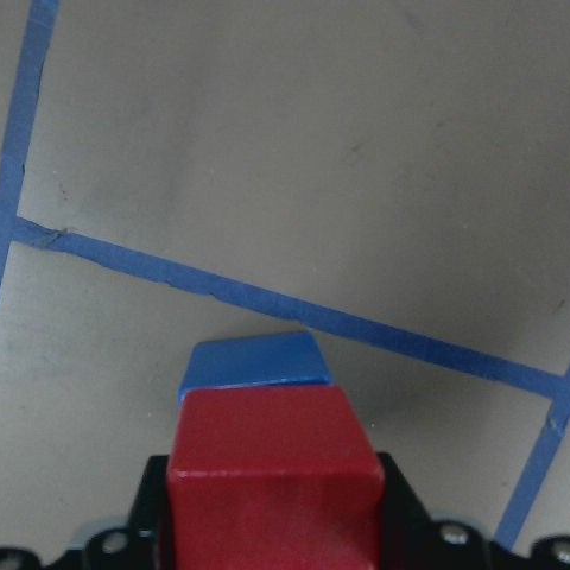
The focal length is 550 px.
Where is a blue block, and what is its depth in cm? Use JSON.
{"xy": [289, 359], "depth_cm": 19.0}
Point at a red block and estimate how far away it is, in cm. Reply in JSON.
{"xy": [276, 474], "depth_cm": 12.6}
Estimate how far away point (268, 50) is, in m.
0.199
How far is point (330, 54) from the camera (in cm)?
19.9
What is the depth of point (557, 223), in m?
0.207
